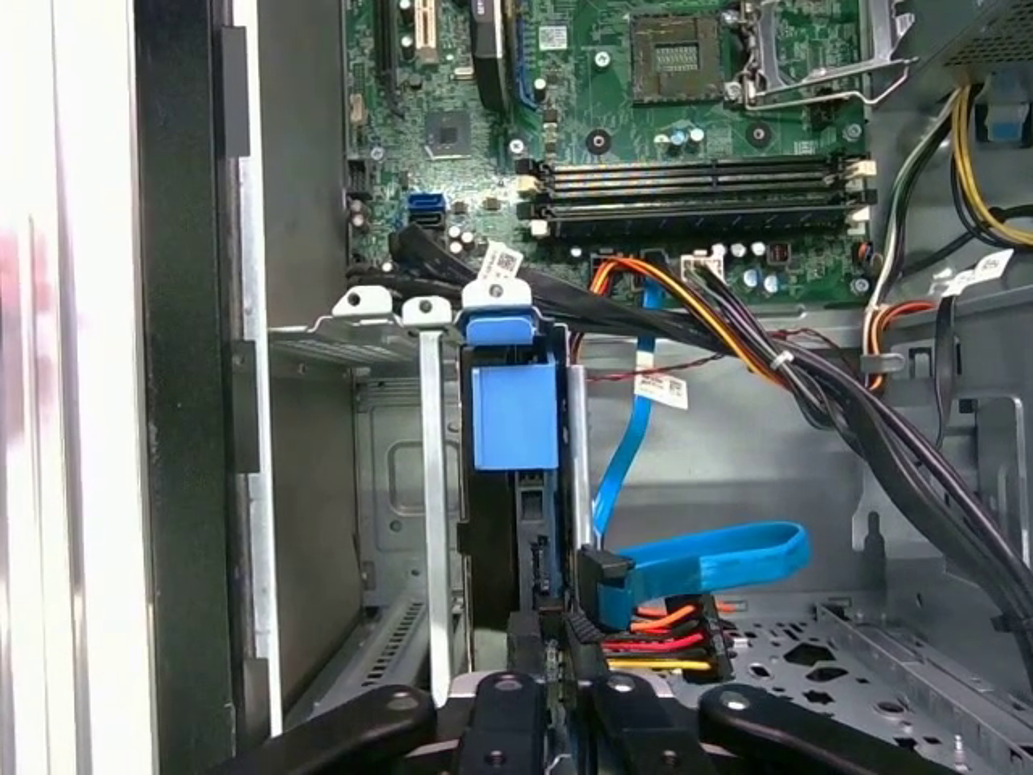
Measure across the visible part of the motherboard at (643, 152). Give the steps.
Real size ≈ 24.5 cm
Endpoints: (349, 152), (865, 152)
Size in the image = 865 - 349 = 516 px
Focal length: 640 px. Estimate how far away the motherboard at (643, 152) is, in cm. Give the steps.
Distance = focal length × real size / size in the image = 640 × 24.5 / 516 = 30.4 cm
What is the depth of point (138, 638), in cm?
32.9
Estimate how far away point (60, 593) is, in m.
0.330
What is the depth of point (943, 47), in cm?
25.5
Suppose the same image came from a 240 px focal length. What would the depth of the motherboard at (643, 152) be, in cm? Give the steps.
Distance = focal length × real size / size in the image = 240 × 24.5 / 516 = 11.4 cm
